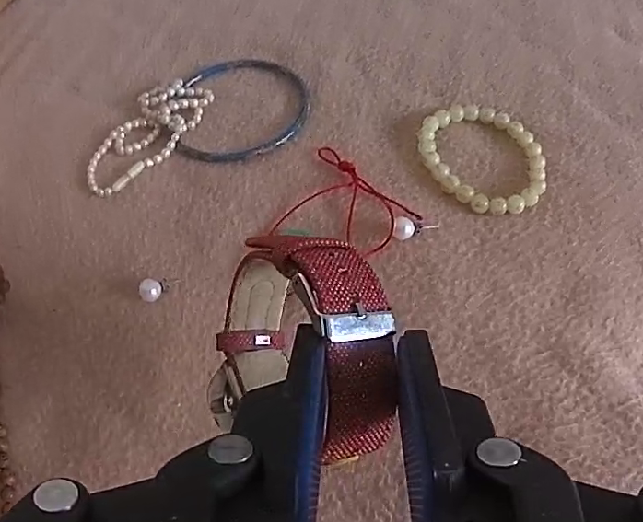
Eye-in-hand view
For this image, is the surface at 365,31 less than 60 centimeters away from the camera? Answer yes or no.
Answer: Yes.
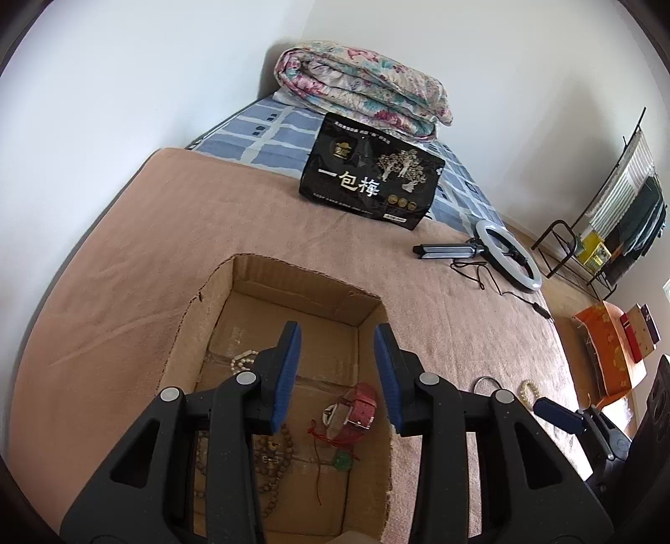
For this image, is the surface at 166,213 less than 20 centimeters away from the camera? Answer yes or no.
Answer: No.
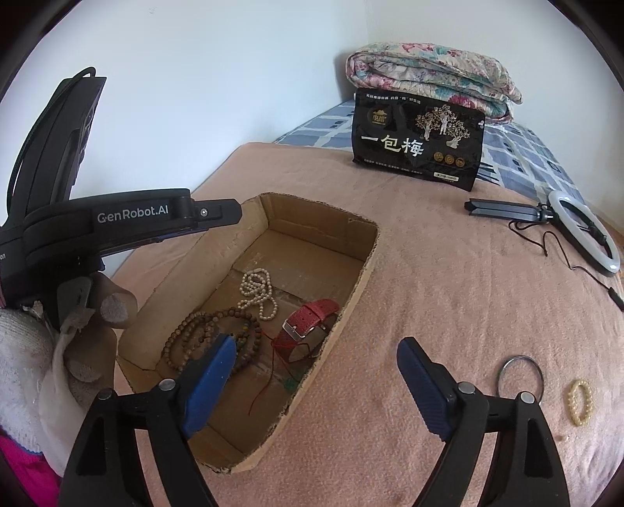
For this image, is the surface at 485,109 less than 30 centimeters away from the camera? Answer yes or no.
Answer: No.
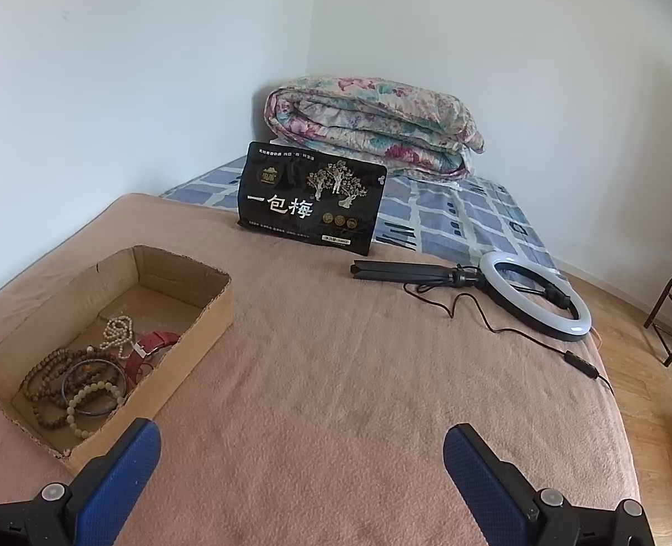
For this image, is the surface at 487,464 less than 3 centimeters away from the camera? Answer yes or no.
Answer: No.
